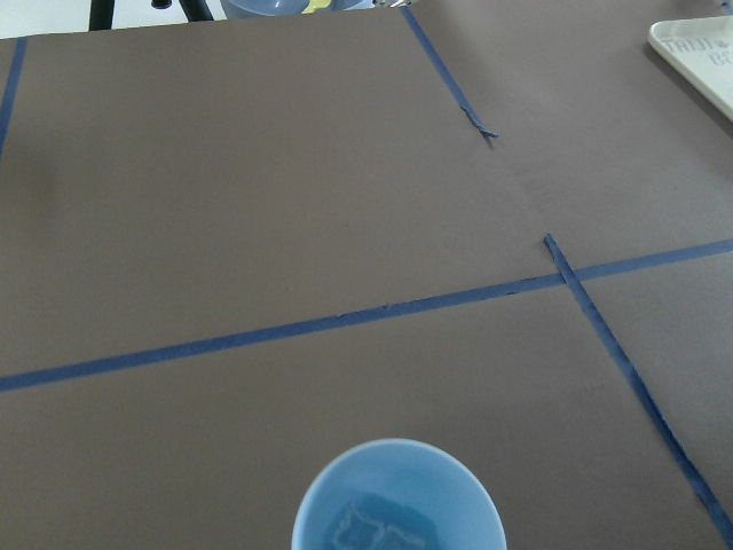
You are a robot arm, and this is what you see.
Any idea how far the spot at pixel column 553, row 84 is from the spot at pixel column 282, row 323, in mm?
369 millimetres
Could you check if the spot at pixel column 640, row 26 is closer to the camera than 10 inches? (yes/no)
no
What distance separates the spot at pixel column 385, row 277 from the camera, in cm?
37.0 centimetres
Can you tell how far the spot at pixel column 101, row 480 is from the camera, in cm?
28.1 centimetres
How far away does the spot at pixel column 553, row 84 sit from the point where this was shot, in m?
0.522 metres
